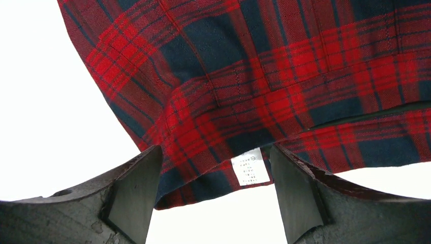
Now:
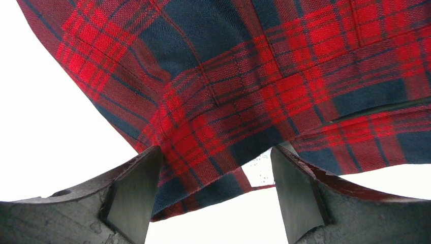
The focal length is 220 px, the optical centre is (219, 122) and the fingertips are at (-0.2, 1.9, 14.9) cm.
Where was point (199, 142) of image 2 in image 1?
[200, 135]
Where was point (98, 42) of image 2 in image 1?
[125, 51]
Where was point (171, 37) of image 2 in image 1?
[185, 51]
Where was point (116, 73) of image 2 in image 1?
[135, 77]
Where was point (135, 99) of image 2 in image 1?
[147, 100]
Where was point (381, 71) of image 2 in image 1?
[344, 90]
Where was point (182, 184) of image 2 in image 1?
[180, 174]
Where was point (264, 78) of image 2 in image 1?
[256, 90]
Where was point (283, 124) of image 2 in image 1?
[273, 128]
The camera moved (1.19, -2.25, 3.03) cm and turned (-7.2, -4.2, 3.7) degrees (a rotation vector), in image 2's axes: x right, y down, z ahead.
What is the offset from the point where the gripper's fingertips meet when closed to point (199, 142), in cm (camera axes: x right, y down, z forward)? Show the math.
Match in image 1: (200, 135)
Lens distortion: small
With the camera's turn undone = (200, 135) rotated by (7.2, 4.2, -3.7) degrees = (216, 108)
Shift in y = 108 − 142 = -34 px
Pixels from centre = 108 − 122 = -14 px
Depth = (focal length × move down − pixels from centre × move ahead) ÷ shift = (220 × (-2.25) − (-14) × 3.03) ÷ (-34) = (-495 − (-42.42)) ÷ (-34) = -452.58 ÷ (-34) = 13.3 cm
Right of the camera = (x − centre x) × depth ÷ focal length = (199 − 219) × 13.3 ÷ 220 = -1.2 cm
Down from the camera = (y − centre y) × depth ÷ focal length = (142 − 122) × 13.3 ÷ 220 = 1.2 cm
Offset = (right, down, depth) − fingertips = (-1.2, 1.2, 13.3) − (-0.2, 1.9, 14.9) = (-1.0, -0.7, -1.6) cm
Between the fingers? maybe
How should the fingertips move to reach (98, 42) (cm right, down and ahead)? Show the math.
Match in image 1: (125, 51)
Lens distortion: small
With the camera's turn undone = (125, 51) rotated by (7.2, 4.2, -3.7) degrees = (134, 28)
Shift in x = 134 − 98 = 36 px
Pixels from centre = 134 − 219 = -85 px
Depth = (focal length × move right − pixels from centre × move ahead) ÷ shift = (220 × 1.19 − (-85) × 3.03) ÷ 36 = (261.8 − (-257.55)) ÷ 36 = 519.35 ÷ 36 = 14.4 cm
Right of the camera = (x − centre x) × depth ÷ focal length = (98 − 219) × 14.4 ÷ 220 = -7.9 cm
Down from the camera = (y − centre y) × depth ÷ focal length = (42 − 122) × 14.4 ÷ 220 = -5.2 cm
Offset = (right, down, depth) − fingertips = (-7.9, -5.2, 14.4) − (-0.2, 1.9, 14.9) = (-7.7, -7.1, -0.5) cm
Between the fingers? no
